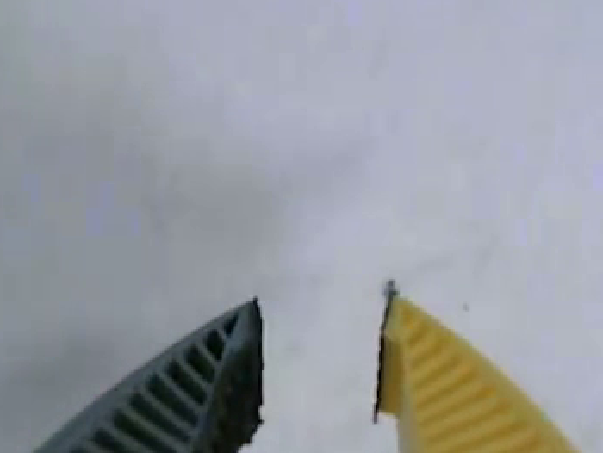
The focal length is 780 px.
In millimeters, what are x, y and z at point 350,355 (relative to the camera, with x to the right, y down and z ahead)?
(9, 25, 151)

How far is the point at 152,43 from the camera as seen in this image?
5.95 inches

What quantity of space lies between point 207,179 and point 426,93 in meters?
0.048

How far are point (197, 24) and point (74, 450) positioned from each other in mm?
89

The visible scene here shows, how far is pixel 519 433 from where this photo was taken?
0.100 m

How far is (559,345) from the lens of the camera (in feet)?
0.512

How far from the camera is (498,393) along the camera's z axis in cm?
10.8

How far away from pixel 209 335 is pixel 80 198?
46 millimetres

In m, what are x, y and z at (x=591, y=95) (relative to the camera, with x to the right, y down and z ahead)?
(0.061, -0.027, 0.161)

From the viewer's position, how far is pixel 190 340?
11.5 centimetres

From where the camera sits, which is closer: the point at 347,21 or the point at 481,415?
the point at 481,415

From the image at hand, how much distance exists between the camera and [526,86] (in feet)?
0.524

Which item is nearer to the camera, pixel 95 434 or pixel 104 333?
pixel 95 434

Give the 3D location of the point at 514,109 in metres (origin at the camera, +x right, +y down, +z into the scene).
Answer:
(0.044, -0.024, 0.159)

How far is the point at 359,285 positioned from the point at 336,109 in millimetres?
35

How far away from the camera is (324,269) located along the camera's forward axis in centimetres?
15.2

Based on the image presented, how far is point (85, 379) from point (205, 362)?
43mm

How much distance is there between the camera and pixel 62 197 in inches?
5.78

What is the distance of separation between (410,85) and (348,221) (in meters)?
0.031

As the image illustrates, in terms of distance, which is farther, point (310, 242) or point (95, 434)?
point (310, 242)

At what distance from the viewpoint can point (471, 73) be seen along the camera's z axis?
159mm
